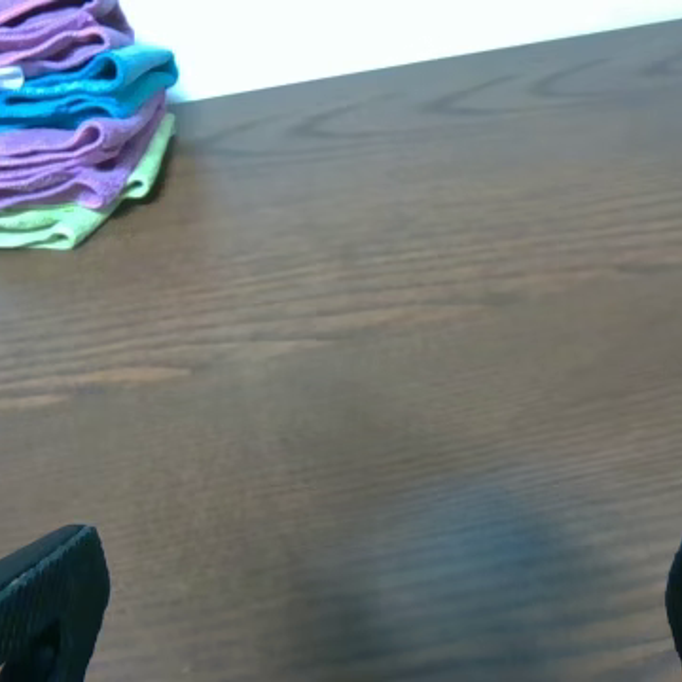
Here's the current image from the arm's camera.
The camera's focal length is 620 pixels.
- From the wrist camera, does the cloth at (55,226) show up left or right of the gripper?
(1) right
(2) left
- 2
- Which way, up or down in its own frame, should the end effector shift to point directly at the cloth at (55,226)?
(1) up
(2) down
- 2
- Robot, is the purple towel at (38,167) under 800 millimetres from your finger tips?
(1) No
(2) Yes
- 2
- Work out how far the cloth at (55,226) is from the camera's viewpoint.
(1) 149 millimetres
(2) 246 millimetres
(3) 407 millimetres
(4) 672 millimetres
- 3
